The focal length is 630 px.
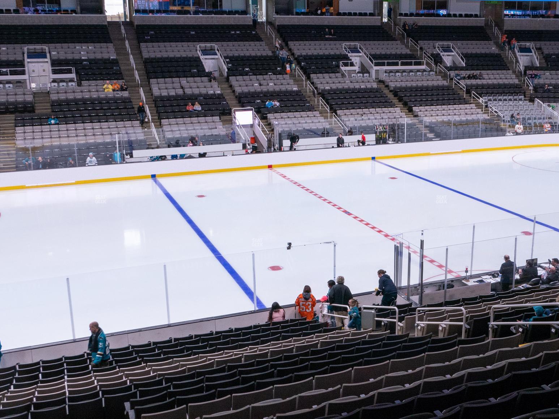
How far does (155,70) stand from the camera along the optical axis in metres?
31.0

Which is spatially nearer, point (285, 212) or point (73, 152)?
point (285, 212)

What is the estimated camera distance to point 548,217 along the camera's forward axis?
12.1 m

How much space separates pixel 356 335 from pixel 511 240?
4119 millimetres

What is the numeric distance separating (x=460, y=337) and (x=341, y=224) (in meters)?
8.28

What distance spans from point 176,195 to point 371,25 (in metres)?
23.5

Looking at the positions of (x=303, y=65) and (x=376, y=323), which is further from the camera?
(x=303, y=65)

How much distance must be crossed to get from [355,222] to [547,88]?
2190 cm

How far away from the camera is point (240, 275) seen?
1159 cm

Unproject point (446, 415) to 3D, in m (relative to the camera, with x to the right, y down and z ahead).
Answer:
(1.08, 1.34, 3.99)

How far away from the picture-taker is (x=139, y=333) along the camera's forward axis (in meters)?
10.1

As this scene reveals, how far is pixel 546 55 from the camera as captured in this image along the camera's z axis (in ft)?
121

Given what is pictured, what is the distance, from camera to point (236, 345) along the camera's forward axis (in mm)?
8637

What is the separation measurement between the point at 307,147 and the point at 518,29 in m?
21.8

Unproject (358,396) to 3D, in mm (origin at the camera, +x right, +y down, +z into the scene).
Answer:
(641, 1511, 5015)

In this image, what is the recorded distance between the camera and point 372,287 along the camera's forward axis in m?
12.0

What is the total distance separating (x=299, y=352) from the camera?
24.0ft

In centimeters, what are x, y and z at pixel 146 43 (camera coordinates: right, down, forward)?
(-683, -860, 3339)

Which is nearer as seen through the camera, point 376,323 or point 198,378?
point 198,378

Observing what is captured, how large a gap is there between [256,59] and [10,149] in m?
14.7

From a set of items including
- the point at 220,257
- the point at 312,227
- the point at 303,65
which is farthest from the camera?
the point at 303,65

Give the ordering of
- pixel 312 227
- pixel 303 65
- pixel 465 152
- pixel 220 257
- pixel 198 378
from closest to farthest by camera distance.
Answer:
pixel 198 378 → pixel 220 257 → pixel 312 227 → pixel 465 152 → pixel 303 65

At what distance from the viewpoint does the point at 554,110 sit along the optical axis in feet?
96.9
